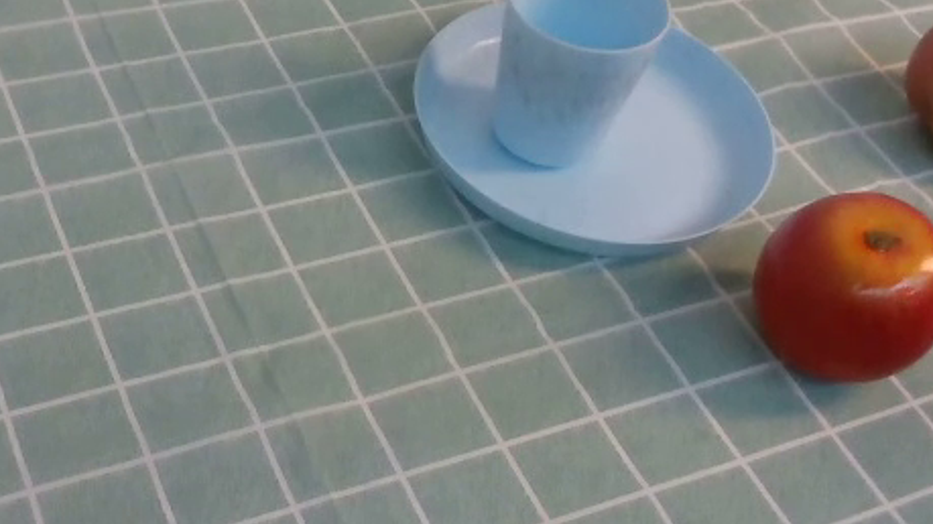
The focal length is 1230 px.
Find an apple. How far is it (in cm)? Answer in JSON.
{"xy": [852, 283], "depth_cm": 51.9}
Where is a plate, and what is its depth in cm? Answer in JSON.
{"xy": [677, 175], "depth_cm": 62.5}
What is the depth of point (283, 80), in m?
0.65
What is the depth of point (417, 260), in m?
0.58
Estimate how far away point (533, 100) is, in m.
0.59
